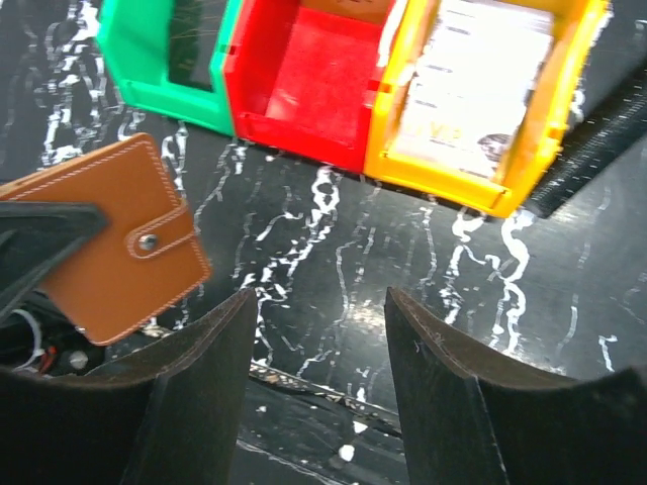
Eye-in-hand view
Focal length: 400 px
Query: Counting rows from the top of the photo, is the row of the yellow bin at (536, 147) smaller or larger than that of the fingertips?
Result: The row number is smaller for the yellow bin at (536, 147).
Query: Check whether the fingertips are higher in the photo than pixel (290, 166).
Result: No.
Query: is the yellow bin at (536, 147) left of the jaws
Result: No
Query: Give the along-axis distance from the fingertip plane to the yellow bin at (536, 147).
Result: Along the gripper's pointing direction, the yellow bin at (536, 147) lies ahead of the fingertips by 13.9 cm.
